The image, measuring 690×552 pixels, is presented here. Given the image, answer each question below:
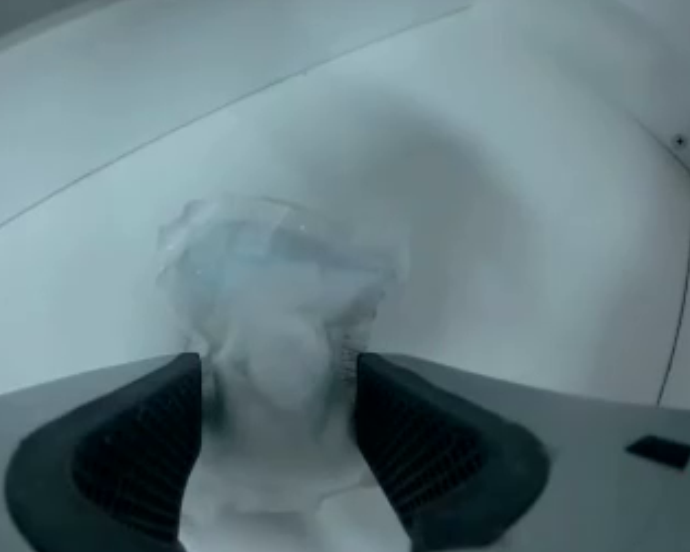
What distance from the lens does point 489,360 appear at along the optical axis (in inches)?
5.97

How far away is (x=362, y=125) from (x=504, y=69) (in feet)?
0.535

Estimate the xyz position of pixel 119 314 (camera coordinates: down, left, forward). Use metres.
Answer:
(0.020, 0.090, 0.118)

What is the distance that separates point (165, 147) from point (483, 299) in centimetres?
17.7

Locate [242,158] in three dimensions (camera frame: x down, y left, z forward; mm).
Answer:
(-59, 52, 156)

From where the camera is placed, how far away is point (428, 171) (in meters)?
0.179

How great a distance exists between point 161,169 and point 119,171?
0.074 ft

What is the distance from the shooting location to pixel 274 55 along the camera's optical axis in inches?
6.17

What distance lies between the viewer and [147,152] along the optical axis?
0.143 m

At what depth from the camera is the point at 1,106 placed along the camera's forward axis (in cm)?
7.0

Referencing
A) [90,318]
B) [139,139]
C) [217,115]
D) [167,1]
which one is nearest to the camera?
[167,1]

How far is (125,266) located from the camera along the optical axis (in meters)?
0.125

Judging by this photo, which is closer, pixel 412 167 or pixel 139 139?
pixel 139 139

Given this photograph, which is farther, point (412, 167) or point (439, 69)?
point (439, 69)

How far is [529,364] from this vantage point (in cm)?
15.6

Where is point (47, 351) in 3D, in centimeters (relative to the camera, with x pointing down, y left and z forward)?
(3.8, 11.8, 10.5)

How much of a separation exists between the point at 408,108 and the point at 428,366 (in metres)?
0.166

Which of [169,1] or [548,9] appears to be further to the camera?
[548,9]

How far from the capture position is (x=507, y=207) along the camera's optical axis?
0.600ft

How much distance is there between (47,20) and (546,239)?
257mm

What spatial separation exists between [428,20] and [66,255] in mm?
322

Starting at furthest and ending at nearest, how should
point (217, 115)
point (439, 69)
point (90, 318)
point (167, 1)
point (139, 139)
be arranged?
point (439, 69) → point (217, 115) → point (139, 139) → point (90, 318) → point (167, 1)

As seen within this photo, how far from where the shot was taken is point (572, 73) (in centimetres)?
26.4
